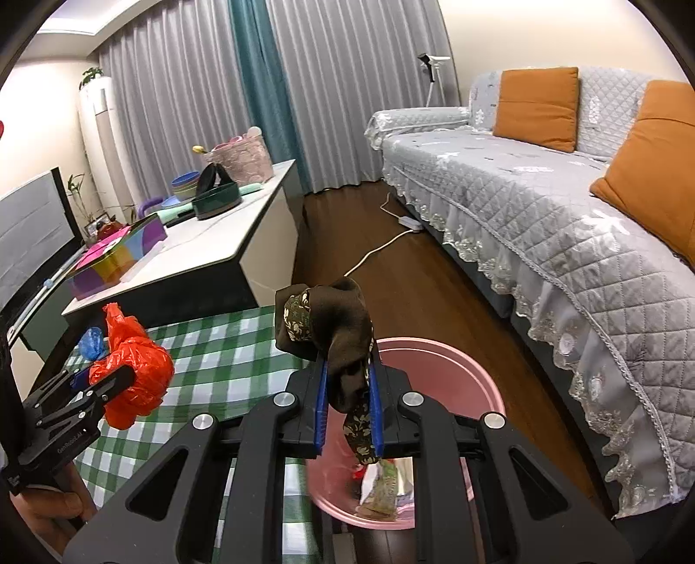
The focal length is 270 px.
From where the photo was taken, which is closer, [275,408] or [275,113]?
[275,408]

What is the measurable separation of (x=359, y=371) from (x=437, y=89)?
89.73 inches

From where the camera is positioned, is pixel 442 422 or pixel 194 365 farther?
pixel 194 365

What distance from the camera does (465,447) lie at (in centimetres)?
6.0

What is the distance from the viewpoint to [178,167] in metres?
1.812

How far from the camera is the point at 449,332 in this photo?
2.295ft

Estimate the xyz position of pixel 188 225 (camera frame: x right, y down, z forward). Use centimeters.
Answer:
(-43.8, -16.4, 62.9)

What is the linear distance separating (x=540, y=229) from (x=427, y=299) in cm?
48.3

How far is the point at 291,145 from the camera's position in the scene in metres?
1.888

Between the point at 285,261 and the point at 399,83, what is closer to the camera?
the point at 285,261

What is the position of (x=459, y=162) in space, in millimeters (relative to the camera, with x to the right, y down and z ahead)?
(317, -346, 648)

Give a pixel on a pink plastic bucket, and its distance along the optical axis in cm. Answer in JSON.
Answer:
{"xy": [461, 373], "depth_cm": 31.3}

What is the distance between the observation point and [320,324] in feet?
0.341

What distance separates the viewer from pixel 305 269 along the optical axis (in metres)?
1.133

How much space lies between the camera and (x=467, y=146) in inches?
32.52

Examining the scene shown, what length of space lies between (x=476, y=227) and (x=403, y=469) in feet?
1.923

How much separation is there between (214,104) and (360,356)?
236.3cm

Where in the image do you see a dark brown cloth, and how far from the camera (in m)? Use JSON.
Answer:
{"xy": [339, 339], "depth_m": 0.101}

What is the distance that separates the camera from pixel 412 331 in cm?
73.4
